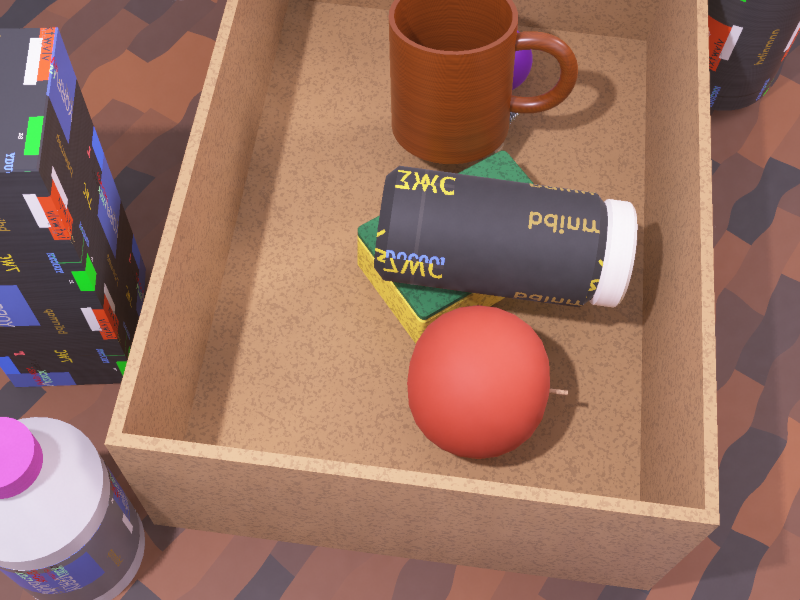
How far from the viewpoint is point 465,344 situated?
509 millimetres

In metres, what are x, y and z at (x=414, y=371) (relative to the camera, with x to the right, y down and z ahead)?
(0.007, 0.036, 0.524)

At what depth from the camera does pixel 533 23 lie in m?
0.709

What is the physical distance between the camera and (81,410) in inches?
22.51

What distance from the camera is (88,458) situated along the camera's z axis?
0.449 m

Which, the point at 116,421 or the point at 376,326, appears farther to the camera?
the point at 376,326

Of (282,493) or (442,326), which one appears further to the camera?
(442,326)

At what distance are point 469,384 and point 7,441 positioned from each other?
0.211 m

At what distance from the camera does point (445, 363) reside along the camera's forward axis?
509 millimetres

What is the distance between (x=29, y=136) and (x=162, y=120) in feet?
0.871

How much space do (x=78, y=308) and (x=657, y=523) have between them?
0.939 ft

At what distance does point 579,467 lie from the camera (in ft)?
1.847

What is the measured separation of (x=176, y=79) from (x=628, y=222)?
326 mm

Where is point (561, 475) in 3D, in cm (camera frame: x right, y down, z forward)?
(8.7, 9.5, 56.0)

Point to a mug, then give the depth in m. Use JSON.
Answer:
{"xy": [463, 85], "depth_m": 0.567}

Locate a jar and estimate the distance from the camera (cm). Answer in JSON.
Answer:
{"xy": [504, 238], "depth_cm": 51.9}

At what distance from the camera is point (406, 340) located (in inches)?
23.45

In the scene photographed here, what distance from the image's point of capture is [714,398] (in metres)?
0.457
